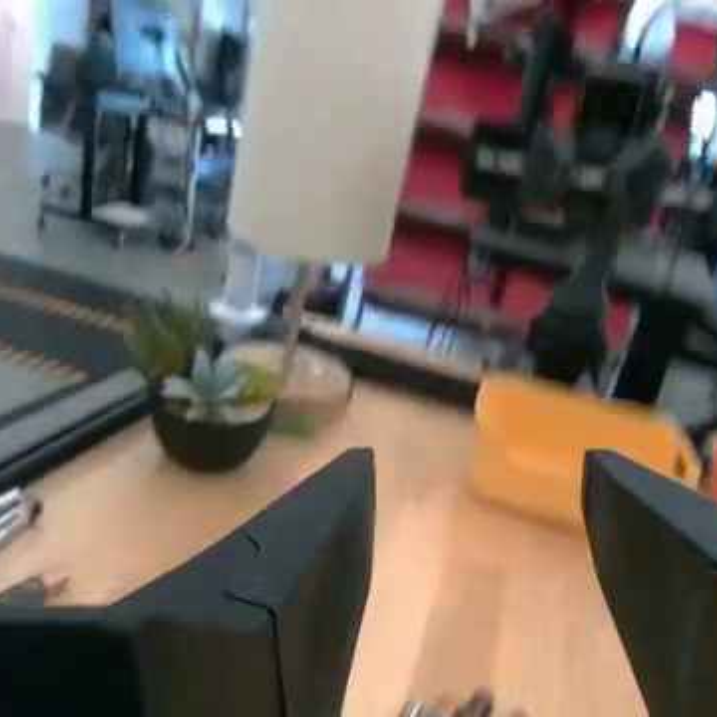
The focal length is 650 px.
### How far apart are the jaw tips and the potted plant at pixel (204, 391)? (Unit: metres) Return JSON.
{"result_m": 0.413}

